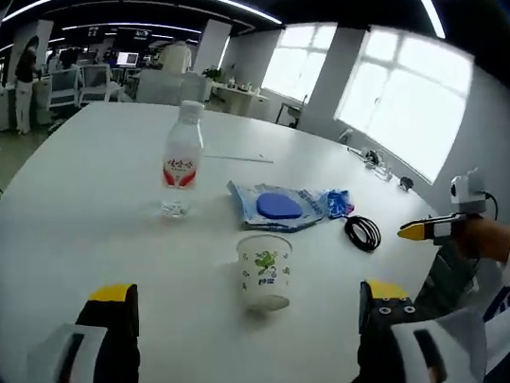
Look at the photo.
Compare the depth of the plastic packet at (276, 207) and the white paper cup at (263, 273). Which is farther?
Measured from the camera, the farther of the plastic packet at (276, 207) and the white paper cup at (263, 273) is the plastic packet.

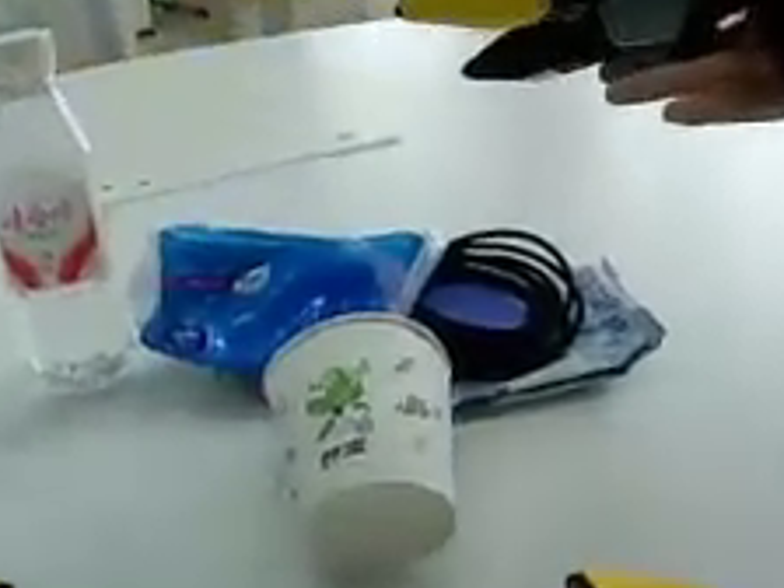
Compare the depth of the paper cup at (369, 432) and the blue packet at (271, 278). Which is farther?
Measured from the camera, the farther of the paper cup at (369, 432) and the blue packet at (271, 278) is the blue packet.

